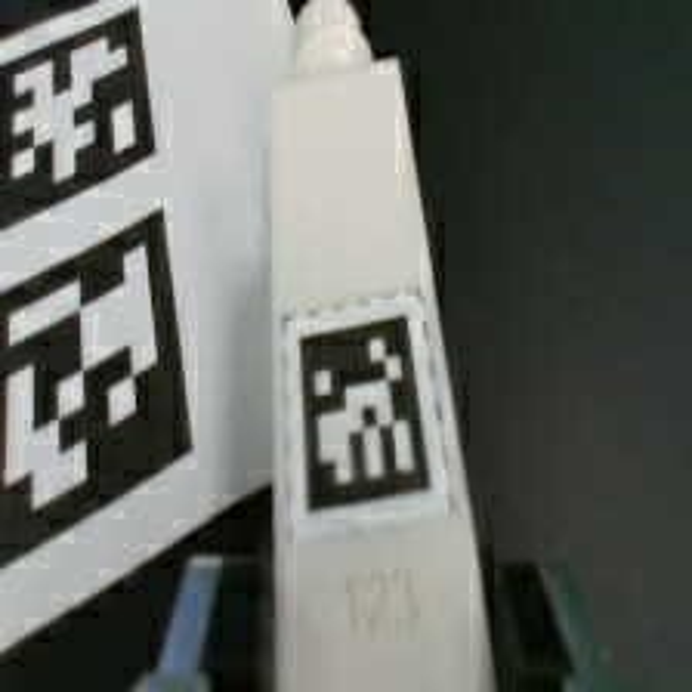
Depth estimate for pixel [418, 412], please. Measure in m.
roughly 0.074 m
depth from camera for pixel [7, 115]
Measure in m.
roughly 0.159 m
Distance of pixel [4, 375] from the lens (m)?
roughly 0.124 m
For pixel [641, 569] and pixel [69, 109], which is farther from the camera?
pixel [69, 109]
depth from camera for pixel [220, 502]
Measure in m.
roughly 0.110 m
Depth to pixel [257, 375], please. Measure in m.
roughly 0.121 m
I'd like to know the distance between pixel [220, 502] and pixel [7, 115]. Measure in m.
roughly 0.114 m
